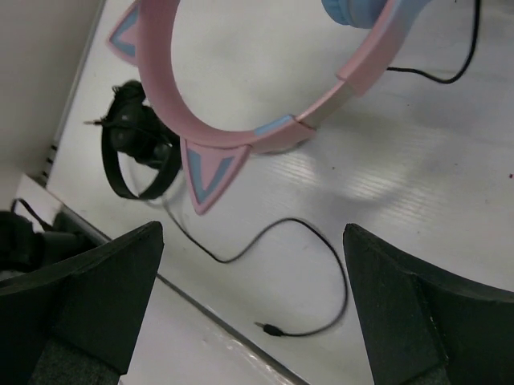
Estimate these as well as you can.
- From the camera's perspective, does the hand sit right or left of the pink cat ear at <211, 168>?
- Right.
- which direction does the pink cat-ear headband at <214, 152> need to go to line up with the gripper, right or left as seen in the picture?
- Right.
- Would a 3 centimeters advance of the gripper leave its fingertips short of the spot where they're even with the pink cat ear at <211, 168>?
- Yes.
